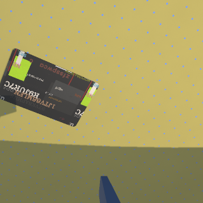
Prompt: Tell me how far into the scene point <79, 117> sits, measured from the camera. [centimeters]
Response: 25.8 cm

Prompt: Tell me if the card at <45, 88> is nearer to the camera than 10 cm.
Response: Nope

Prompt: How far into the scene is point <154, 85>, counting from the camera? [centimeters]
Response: 25.3 cm

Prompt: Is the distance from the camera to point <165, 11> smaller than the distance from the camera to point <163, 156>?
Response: Yep

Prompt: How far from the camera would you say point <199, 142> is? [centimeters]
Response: 29.5 cm

